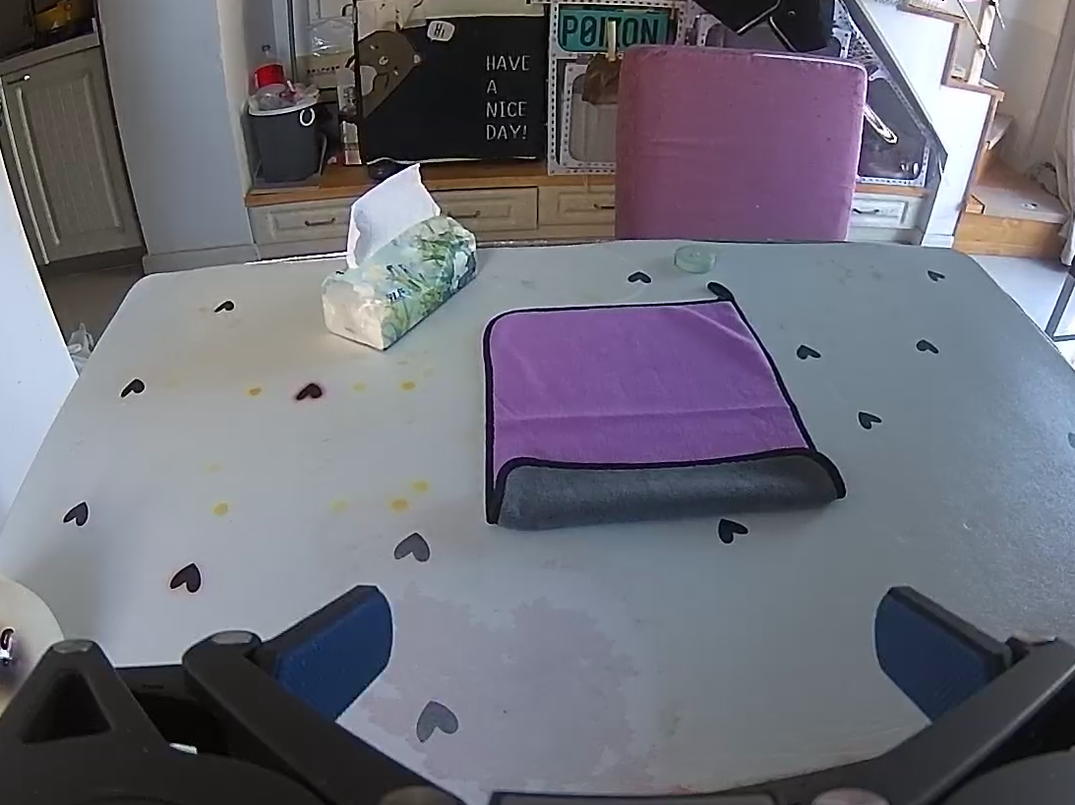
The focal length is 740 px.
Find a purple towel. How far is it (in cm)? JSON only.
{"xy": [640, 382], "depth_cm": 71.4}
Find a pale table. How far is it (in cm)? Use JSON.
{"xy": [241, 452], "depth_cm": 60.2}
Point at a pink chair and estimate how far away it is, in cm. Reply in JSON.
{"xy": [739, 142], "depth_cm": 200.6}
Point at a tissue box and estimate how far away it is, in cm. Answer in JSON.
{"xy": [398, 284], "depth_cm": 71.2}
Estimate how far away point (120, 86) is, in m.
1.713
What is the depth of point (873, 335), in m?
0.818
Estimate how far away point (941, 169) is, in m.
2.419
